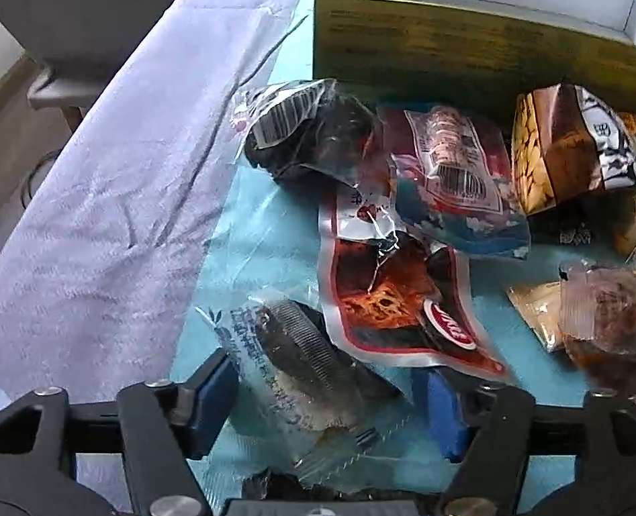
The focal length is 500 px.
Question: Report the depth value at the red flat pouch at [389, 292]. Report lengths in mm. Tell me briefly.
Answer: Approximately 167 mm.

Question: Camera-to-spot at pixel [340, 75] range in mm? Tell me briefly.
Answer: Around 242 mm.

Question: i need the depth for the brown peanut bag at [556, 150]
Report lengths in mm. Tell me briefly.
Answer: About 193 mm from the camera.

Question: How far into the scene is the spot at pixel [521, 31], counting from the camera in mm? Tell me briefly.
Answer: Roughly 210 mm.

